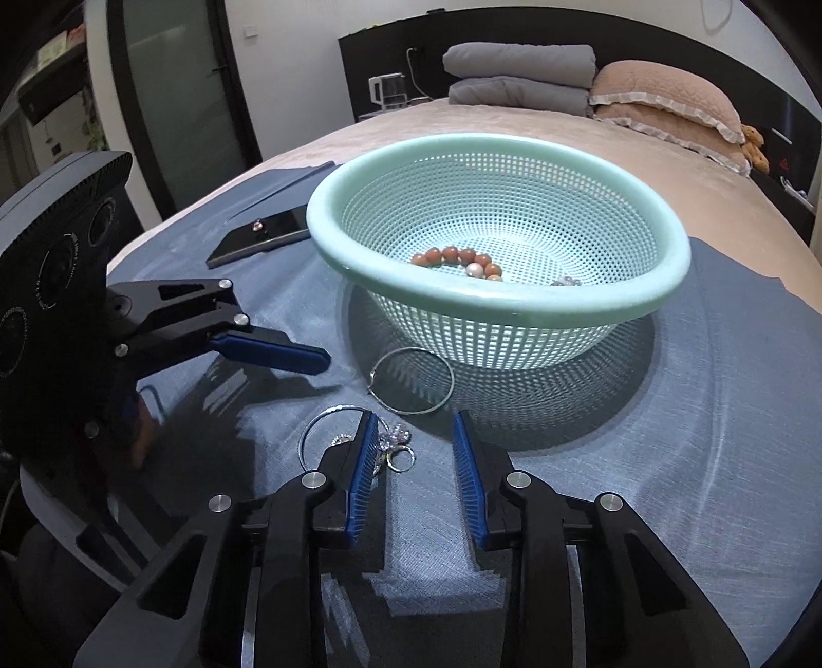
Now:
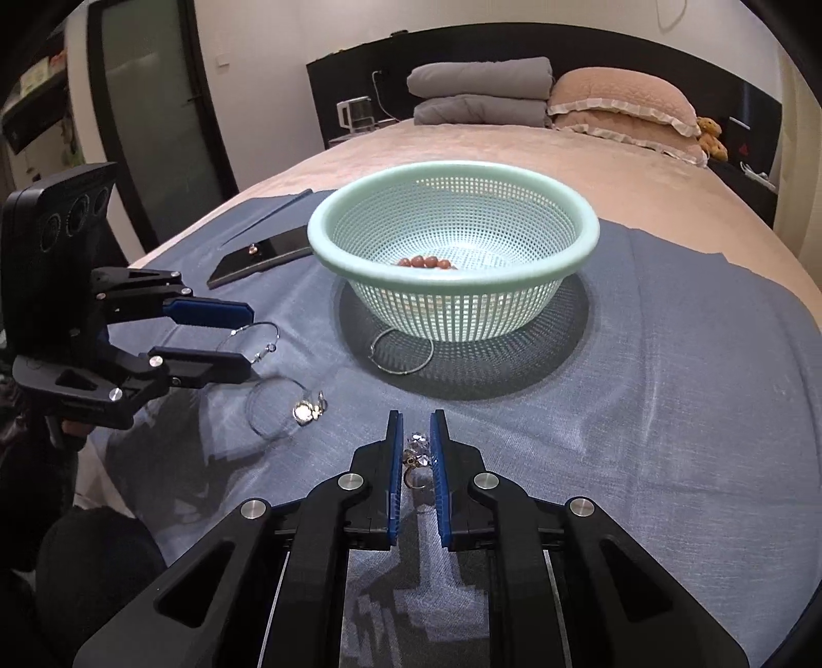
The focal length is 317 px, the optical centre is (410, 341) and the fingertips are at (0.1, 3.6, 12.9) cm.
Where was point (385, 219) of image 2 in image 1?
[409, 199]
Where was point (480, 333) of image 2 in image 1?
[524, 361]
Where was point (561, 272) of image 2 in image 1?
[644, 305]
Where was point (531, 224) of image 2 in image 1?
[595, 223]
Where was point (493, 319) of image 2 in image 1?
[549, 348]
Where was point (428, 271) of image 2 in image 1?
[461, 277]
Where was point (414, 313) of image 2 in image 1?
[442, 329]
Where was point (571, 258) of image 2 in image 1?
[657, 286]
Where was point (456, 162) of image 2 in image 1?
[498, 136]
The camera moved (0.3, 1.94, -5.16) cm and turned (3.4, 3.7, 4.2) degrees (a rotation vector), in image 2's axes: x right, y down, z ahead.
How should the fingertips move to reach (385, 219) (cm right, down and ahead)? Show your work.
In image 1: (409, 199)
Lens distortion: small
With the camera's turn undone = (409, 199) rotated by (-3.4, -3.7, -4.2) degrees = (379, 222)
Disparity in x = 379 − 385 = -6 px, too small to triangulate
Depth by eye ≈ 27.9 cm
Right of the camera ≈ -2.3 cm
Down from the camera ≈ -11.4 cm
From the fingertips = (right, down, depth) − fingertips = (-2.3, -11.4, 27.9) − (0.1, 3.6, 12.9) = (-2.4, -15.0, 15.0) cm
Would the fingertips close on that exact spot? no
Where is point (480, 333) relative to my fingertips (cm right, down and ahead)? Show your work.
In image 1: (524, 361)
Lens distortion: small
With the camera's turn undone = (524, 361) rotated by (-3.4, -3.7, -4.2) degrees = (504, 372)
Disparity in y = 372 − 333 = 39 px
Pixels from centre = 372 − 341 = 31 px
Depth = (focal length × move down − pixels from centre × move ahead) / disparity = (317 × 1.94 − 31 × (-5.16)) / 39 = (614.98 − (-159.96)) / 39 = 774.94 / 39 = 19.9 cm
Right of the camera = (x − centre x) × depth / focal length = (480 − 410) × 19.9 / 317 = 4.4 cm
Down from the camera = (y − centre y) × depth / focal length = (333 − 341) × 19.9 / 317 = -0.5 cm
From the fingertips = (right, down, depth) − fingertips = (4.4, -0.5, 19.9) − (0.1, 3.6, 12.9) = (4.3, -4.1, 7.0) cm
Would the fingertips close on that exact spot? no
